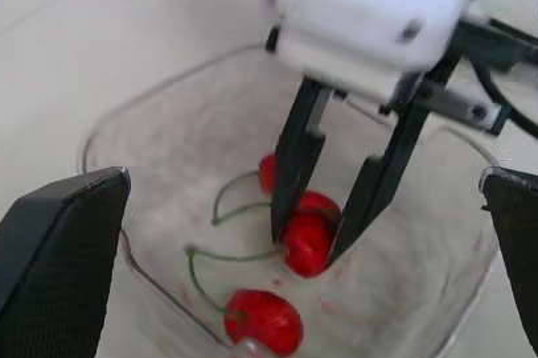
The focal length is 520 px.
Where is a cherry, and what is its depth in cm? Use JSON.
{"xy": [259, 316], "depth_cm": 21.0}
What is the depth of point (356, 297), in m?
0.253
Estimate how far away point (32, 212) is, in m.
0.072
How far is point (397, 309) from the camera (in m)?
0.254
